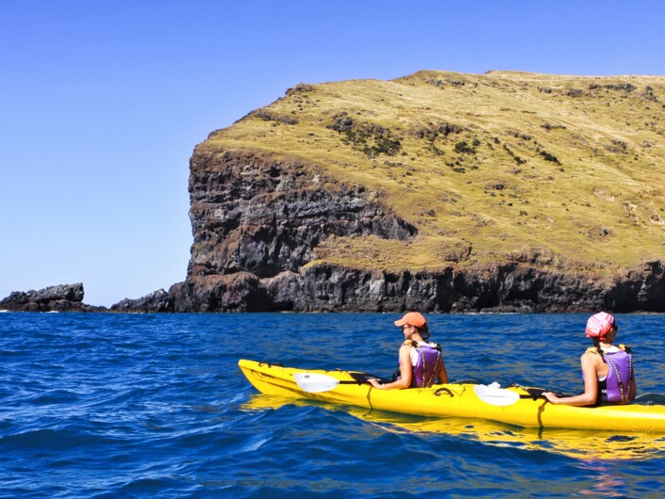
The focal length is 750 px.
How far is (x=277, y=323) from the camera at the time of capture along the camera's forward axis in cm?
4688

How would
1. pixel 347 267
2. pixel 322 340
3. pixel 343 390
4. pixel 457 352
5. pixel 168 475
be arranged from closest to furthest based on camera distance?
1. pixel 168 475
2. pixel 343 390
3. pixel 457 352
4. pixel 322 340
5. pixel 347 267

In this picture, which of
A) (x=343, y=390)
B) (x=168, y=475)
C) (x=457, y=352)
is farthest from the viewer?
(x=457, y=352)

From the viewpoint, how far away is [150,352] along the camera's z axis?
82.7 ft

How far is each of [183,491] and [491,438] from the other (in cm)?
435

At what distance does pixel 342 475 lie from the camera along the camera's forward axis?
28.5 feet

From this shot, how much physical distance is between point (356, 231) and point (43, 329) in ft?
144

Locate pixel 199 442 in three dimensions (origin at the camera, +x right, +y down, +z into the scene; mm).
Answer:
(-1864, 2711, 10704)

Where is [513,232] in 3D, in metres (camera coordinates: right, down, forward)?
(18.49, -1.78, 76.26)

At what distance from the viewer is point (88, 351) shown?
25372 millimetres

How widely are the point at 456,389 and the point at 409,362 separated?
88 centimetres

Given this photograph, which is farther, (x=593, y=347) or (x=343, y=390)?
(x=343, y=390)

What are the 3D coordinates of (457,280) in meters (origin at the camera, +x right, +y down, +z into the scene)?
(11.62, 2.84, 69.39)

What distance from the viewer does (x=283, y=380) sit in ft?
46.7

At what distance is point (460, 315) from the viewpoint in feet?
193

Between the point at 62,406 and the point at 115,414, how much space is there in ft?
4.93

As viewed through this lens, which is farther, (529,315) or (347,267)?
(347,267)

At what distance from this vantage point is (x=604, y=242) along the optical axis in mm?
75684

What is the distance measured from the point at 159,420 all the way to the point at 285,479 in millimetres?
4468

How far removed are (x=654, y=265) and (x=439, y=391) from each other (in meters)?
63.9

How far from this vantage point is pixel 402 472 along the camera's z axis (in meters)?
8.77

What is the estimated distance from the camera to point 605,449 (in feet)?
30.9

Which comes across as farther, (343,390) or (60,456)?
(343,390)
